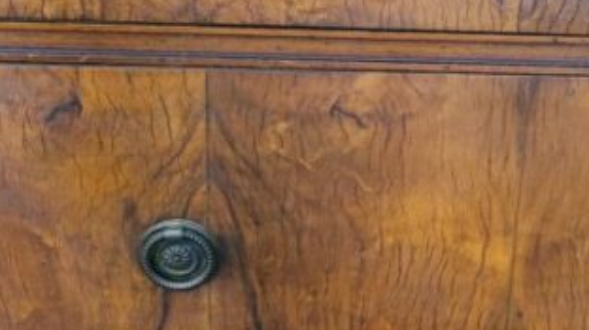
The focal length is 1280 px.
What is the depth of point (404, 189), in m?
0.696
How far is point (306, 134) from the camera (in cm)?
68.2
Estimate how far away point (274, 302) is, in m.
0.719
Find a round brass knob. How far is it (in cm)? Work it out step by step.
Position in the image: (178, 255)
Opposite edges: (140, 246), (219, 263)
Size in pixels = √((219 - 140)² + (263 - 246)²) = 81 px
Actual size ≈ 4.4 cm
Depth = focal length · actual size / size in pixels = 1280 · 4.4 / 81 = 69.5 cm
